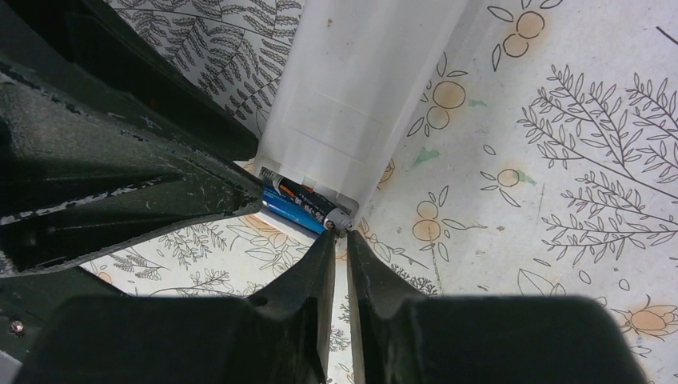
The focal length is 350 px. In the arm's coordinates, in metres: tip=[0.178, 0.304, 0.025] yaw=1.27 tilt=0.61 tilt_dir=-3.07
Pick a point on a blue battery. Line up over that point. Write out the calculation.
Blue battery: at (278, 204)
Spot straight below the gripper: (341, 236)
Offset right in the image ≈ -0.032 m
Offset up in the image ≈ 0.011 m
Image right, in the arm's axes = (cos(yaw), sin(yaw)) = (cos(1.27), sin(1.27)) = (0.296, 0.955)
Image up, in the arm's axes = (-sin(yaw), cos(yaw)) = (-0.955, 0.296)
Move = offset right * image right + offset up * image up = -0.032 * (0.296, 0.955) + 0.011 * (-0.955, 0.296) = (-0.020, -0.027) m
Goal = tip + move = (0.178, 0.304) + (-0.020, -0.027) = (0.158, 0.277) m
Length of the move = sqrt((-0.020)^2 + (-0.027)^2) = 0.034 m
Lined up before moving (within 0.02 m)? 0.034 >= 0.02, so no
